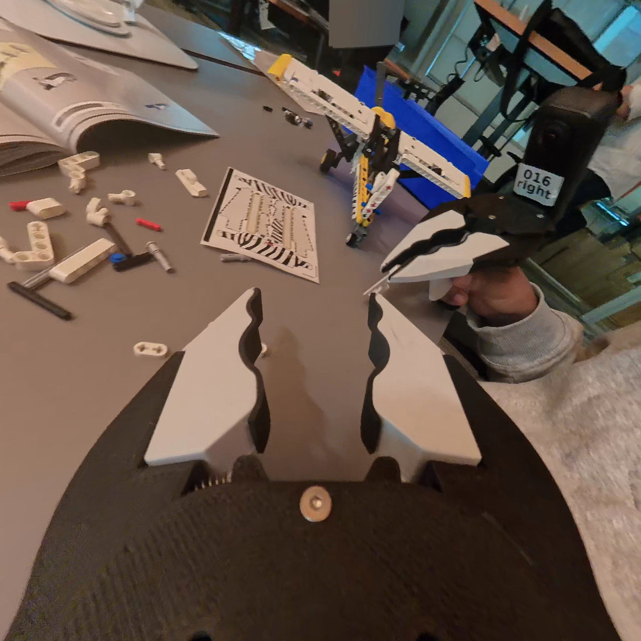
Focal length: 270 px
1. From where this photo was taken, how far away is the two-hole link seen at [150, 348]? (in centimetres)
14.8
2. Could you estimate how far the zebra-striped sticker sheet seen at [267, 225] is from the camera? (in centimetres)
26.4
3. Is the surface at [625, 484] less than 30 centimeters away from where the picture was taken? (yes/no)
Yes.
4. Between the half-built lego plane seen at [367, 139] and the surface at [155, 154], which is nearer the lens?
surface at [155, 154]
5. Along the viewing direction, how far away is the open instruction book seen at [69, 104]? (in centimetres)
19.8
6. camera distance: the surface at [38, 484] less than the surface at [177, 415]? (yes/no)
No.
